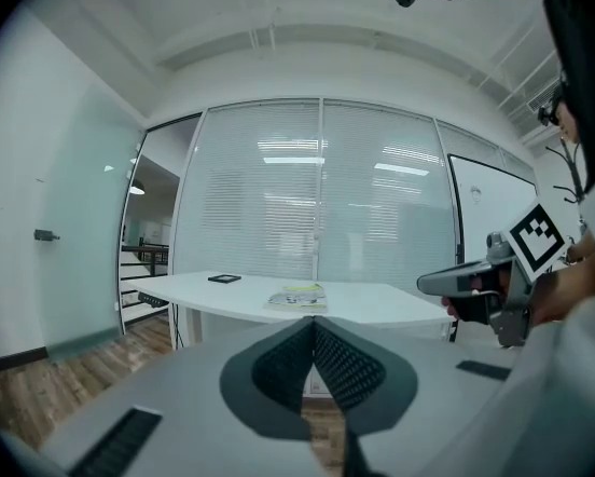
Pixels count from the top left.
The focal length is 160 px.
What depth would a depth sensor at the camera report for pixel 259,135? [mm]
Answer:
I'd estimate 1141 mm.
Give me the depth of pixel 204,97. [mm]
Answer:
Roughly 1237 mm.
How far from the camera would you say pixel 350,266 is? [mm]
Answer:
988 mm or so.
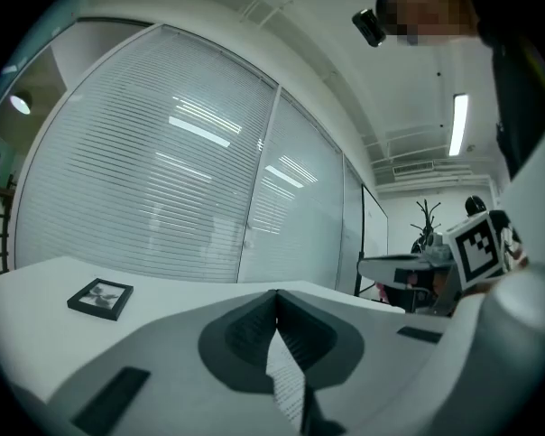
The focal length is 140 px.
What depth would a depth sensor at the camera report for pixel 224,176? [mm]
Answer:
I'd estimate 600 mm.
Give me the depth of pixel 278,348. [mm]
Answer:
Roughly 191 mm.
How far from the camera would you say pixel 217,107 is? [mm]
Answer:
580 mm or so.
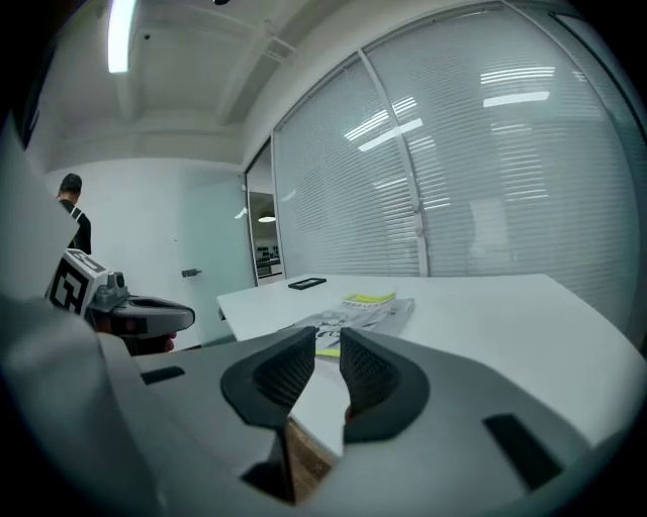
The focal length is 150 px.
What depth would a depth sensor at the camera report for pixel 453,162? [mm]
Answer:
I'd estimate 411 mm.
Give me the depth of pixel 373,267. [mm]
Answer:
Roughly 722 mm.
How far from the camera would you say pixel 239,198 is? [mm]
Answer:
1824 mm or so.
